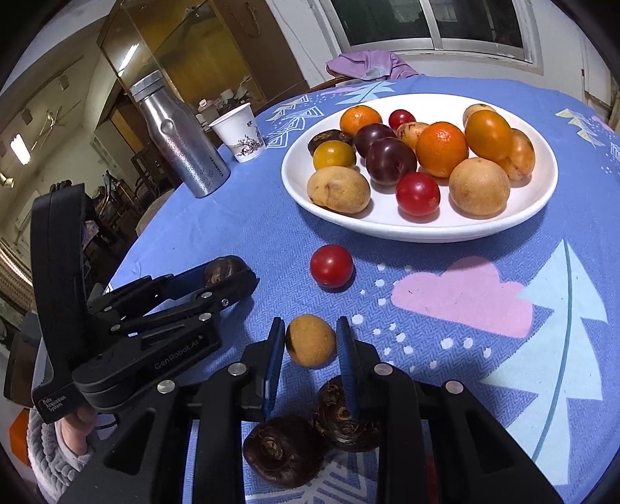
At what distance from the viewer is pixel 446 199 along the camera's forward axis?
15.0cm

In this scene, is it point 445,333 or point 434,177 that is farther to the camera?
point 434,177

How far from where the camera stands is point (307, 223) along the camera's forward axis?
0.199m

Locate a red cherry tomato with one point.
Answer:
(331,266)

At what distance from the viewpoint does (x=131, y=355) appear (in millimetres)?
78

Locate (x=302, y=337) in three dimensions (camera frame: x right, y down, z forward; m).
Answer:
(-0.005, 0.037, 0.116)

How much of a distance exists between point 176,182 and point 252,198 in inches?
64.55

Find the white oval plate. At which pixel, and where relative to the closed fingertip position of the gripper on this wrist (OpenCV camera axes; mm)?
[407, 233], offset (47, -52, -18)

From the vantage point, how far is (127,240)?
2.564 meters

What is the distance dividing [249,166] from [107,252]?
3.242 m

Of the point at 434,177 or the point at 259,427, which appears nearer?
the point at 259,427

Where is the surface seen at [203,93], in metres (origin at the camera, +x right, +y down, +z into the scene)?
(-0.778, -1.225, 1.256)

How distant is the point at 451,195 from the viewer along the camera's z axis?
0.459 feet

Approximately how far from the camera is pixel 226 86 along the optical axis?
1.172 metres

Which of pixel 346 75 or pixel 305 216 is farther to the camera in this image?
pixel 346 75

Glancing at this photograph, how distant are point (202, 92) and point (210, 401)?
1900mm

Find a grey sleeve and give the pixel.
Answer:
(50, 452)

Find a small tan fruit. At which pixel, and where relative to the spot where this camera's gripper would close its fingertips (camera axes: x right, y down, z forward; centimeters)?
(310,343), offset (-0.2, 0.3, -1.5)

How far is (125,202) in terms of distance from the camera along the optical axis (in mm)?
2549

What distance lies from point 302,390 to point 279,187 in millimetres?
208

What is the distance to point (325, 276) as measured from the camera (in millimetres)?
141
